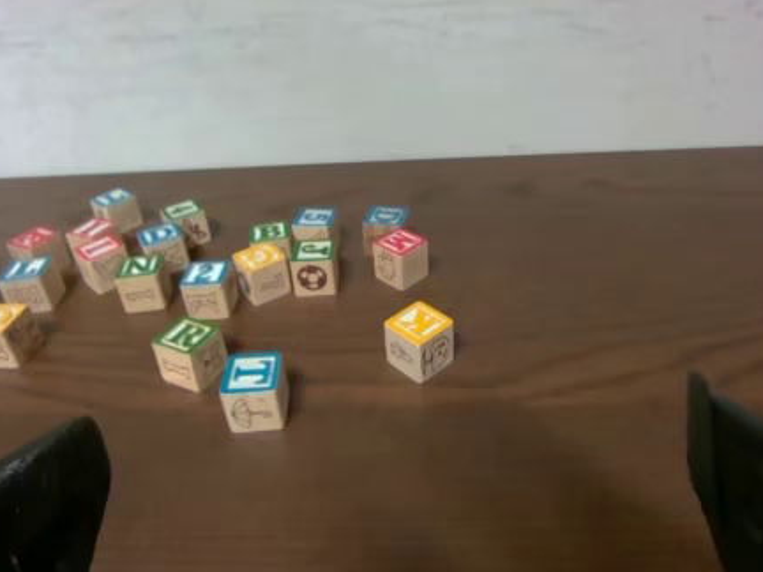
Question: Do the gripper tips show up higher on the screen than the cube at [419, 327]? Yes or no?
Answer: no

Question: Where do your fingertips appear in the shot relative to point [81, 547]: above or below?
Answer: above

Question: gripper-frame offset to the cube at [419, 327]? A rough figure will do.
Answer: right by 2 centimetres, down by 11 centimetres, forward by 21 centimetres

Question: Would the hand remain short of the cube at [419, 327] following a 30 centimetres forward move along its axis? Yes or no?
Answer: no

